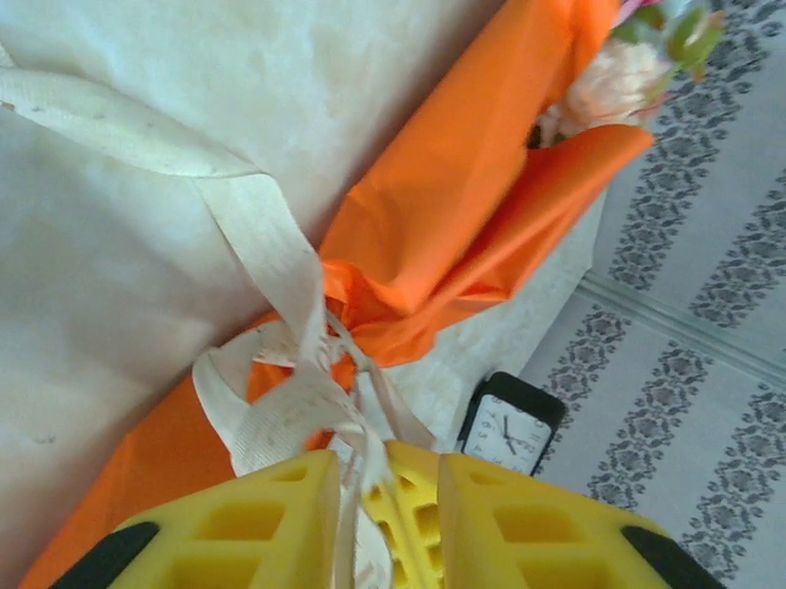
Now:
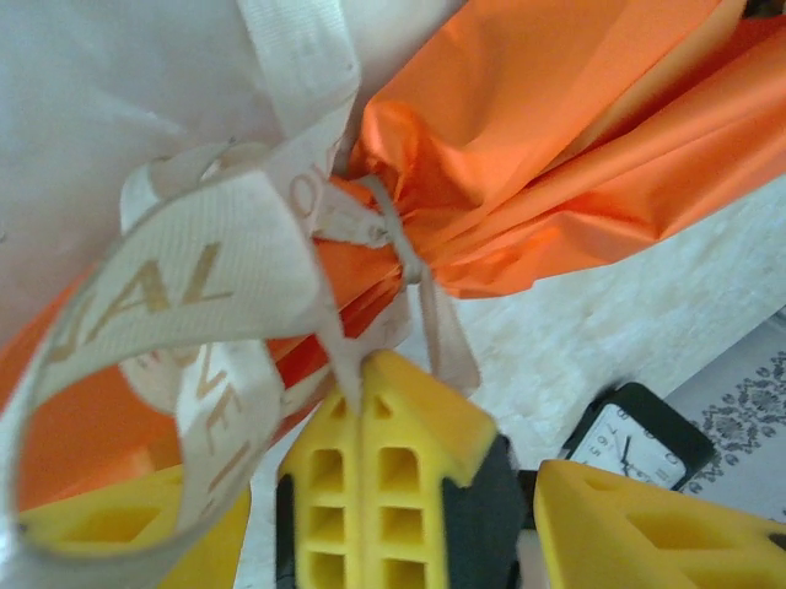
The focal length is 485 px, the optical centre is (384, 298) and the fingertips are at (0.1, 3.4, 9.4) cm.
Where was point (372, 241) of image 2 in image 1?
[338, 357]
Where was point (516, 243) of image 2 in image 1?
[425, 325]
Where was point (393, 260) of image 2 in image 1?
[350, 361]
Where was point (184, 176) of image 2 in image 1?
[238, 359]
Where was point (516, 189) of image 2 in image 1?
[424, 299]
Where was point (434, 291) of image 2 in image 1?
[380, 374]
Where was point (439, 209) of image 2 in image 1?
[375, 322]
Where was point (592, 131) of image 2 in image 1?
[461, 252]
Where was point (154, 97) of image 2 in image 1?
[163, 298]
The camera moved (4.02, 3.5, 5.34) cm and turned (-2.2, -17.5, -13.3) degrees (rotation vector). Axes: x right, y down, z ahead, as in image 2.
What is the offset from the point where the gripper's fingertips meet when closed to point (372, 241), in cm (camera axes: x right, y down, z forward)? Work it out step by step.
In image 1: (338, 357)
Lens distortion: small
Without the rotation = (338, 357) rotated by (2.2, 17.5, 13.3) degrees = (476, 344)
Shift in x = 476 − 372 = 104 px
Pixels from centre = 476 − 384 = 92 px
Depth = (focal length × move right − pixels from centre × move ahead) / shift = (485 × 4.02 − 92 × 5.34) / 104 = (1949.7 − 491.28) / 104 = 1458.42 / 104 = 14.0 cm
Right of the camera = (x − centre x) × depth / focal length = (372 − 384) × 14.0 / 485 = -0.3 cm
Down from the camera = (y − centre y) × depth / focal length = (241 − 298) × 14.0 / 485 = -1.6 cm
From the fingertips = (right, down, depth) − fingertips = (-0.3, -1.6, 14.0) − (0.1, 3.4, 9.4) = (-0.4, -5.0, 4.6) cm
Between the fingers? no
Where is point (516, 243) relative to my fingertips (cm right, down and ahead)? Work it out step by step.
In image 1: (425, 325)
Lens distortion: small
Without the rotation = (425, 325) rotated by (2.2, 17.5, 13.3) degrees = (576, 335)
Shift in y = 335 − 243 = 92 px
Pixels from centre = 335 − 298 = 37 px
Depth = (focal length × move down − pixels from centre × move ahead) / shift = (485 × 3.5 − 37 × 5.34) / 92 = (1697.5 − 197.58) / 92 = 1499.92 / 92 = 16.3 cm
Right of the camera = (x − centre x) × depth / focal length = (516 − 384) × 16.3 / 485 = 4.4 cm
Down from the camera = (y − centre y) × depth / focal length = (243 − 298) × 16.3 / 485 = -1.8 cm
From the fingertips = (right, down, depth) − fingertips = (4.4, -1.8, 16.3) − (0.1, 3.4, 9.4) = (4.3, -5.2, 6.9) cm
Between the fingers? no
